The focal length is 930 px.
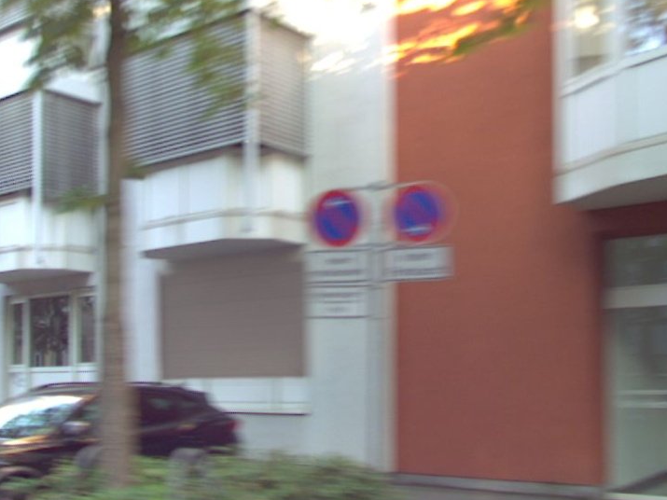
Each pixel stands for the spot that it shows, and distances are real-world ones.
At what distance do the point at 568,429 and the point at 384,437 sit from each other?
7.84 feet

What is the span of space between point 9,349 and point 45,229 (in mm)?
3207

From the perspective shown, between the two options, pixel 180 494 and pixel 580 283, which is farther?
pixel 580 283

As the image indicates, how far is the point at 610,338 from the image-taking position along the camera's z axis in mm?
11341

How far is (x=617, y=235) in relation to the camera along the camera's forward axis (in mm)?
11540

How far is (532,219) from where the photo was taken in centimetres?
1168

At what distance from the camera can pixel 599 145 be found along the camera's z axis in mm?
10359

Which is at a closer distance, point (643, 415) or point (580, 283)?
point (580, 283)

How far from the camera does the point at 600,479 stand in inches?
426

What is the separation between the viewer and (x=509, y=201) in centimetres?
1190

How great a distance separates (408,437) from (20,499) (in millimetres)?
5773

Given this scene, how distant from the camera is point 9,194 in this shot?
17801 millimetres

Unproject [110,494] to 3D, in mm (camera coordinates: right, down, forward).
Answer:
(-1682, 1790, 6774)

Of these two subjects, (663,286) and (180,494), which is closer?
(180,494)

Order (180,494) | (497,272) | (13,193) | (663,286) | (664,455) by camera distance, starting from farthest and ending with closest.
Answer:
(13,193) → (664,455) → (497,272) → (663,286) → (180,494)

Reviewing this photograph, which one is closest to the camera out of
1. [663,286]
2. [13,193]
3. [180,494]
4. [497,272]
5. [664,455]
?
[180,494]

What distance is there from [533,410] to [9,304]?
35.0 feet

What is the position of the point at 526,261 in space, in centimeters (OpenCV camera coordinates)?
(232, 17, 1170)

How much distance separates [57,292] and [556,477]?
963 centimetres

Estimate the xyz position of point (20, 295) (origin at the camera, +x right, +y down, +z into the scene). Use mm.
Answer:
(-5945, 818, 17216)

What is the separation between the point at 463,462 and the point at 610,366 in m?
2.12

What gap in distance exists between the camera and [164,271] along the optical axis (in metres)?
15.0

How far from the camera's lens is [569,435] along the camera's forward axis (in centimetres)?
1107
